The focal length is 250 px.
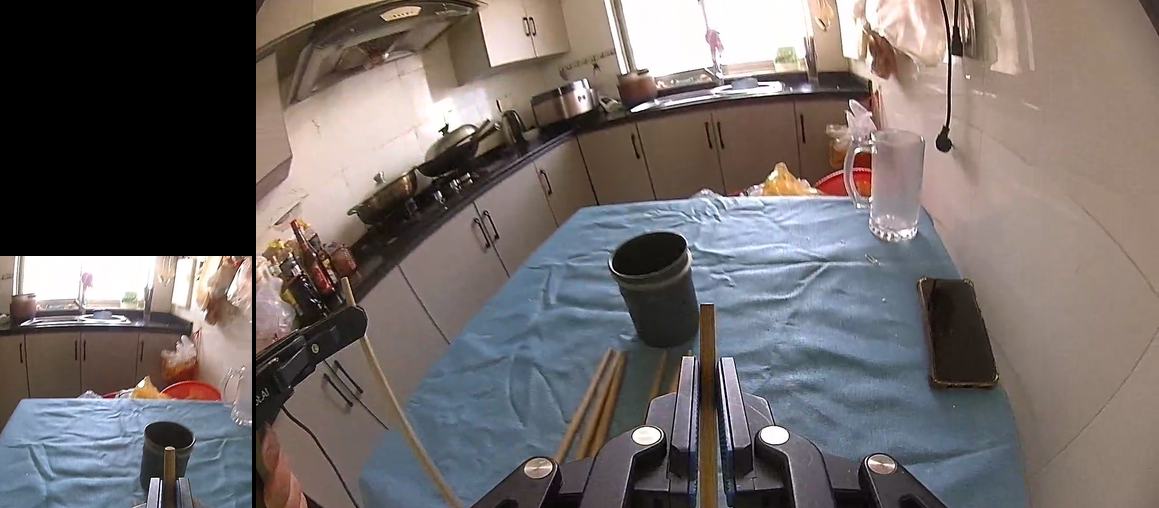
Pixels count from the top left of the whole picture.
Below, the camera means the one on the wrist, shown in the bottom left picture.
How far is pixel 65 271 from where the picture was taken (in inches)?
78.16

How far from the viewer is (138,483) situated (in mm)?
408

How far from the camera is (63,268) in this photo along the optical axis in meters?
1.973

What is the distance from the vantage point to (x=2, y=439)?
0.502 meters

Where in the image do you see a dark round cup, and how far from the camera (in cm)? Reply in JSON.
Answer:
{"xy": [155, 464], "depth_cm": 36.2}

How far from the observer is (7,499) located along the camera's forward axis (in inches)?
13.71

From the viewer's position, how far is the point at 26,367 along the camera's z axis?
5.227 ft

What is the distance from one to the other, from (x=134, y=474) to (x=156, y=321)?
1505 millimetres

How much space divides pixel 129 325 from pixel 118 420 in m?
1.074

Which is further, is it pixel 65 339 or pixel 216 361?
pixel 65 339

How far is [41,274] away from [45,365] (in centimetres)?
93.2

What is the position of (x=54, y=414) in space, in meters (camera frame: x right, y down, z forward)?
(-0.184, 0.078, 0.624)

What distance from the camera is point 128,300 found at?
6.792 feet

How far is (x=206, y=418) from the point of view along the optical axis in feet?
2.124

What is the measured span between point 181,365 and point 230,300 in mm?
633

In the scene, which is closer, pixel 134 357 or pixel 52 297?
pixel 134 357

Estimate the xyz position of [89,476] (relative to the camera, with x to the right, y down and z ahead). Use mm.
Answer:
(-69, 164, 419)

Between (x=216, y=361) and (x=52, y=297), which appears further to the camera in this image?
(x=52, y=297)
